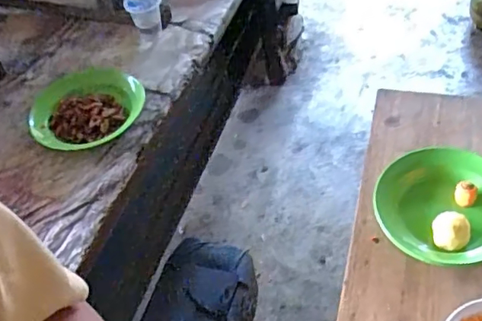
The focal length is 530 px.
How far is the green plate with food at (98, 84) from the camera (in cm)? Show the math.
Edges: (28, 127), (145, 93)
Real size ≈ 23.1 cm
Apparent size = sqrt((145 - 28)^2 + (127 - 93)^2) = 122 px
Depth = focal length * real size / apparent size = 530 * 23.1 / 122 = 100.4 cm
